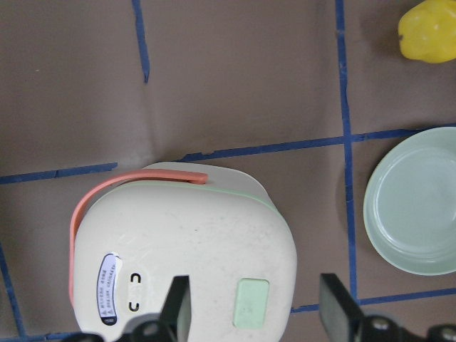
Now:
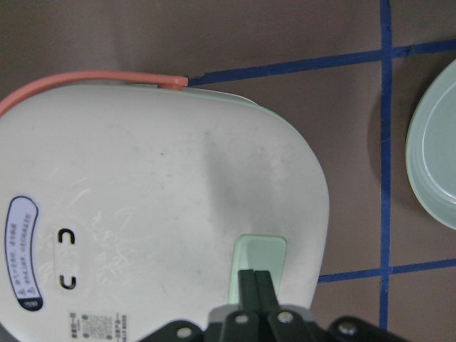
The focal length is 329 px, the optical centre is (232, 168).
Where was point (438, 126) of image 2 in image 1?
[387, 191]
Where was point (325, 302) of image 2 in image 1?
[306, 328]
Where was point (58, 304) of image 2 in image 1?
[126, 321]
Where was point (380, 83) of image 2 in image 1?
[344, 159]
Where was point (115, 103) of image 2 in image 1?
[168, 199]
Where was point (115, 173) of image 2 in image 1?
[168, 241]
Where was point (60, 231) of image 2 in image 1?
[132, 274]
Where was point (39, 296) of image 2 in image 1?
[115, 315]
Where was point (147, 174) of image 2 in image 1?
[186, 241]
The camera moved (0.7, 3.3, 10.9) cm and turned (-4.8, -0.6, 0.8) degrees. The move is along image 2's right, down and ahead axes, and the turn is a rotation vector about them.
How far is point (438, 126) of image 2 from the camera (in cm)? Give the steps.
Match in image 1: (387, 191)
Lens distortion: small
With the camera's turn undone = (387, 191) rotated by (4.8, 0.6, -0.8) degrees = (391, 161)
Disparity in x = 391 - 438 = -47 px
Pixels from centre = 391 - 232 = 159 px
Depth = (focal length * move right - pixels from centre * move ahead) / disparity = (329 * 0.7 - 159 * 10.9) / (-47) = (230.3 - 1733.1) / (-47) = -1502.8 / (-47) = 32.0 cm
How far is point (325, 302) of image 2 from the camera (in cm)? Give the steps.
Match in image 1: (306, 328)
Lens distortion: small
With the camera's turn undone = (306, 328) rotated by (4.8, 0.6, -0.8) degrees = (309, 294)
Disparity in x = 309 - 325 = -16 px
Pixels from centre = 309 - 232 = 77 px
Depth = (focal length * move right - pixels from centre * move ahead) / disparity = (329 * 0.7 - 77 * 10.9) / (-16) = (230.3 - 839.3) / (-16) = -609 / (-16) = 38.1 cm
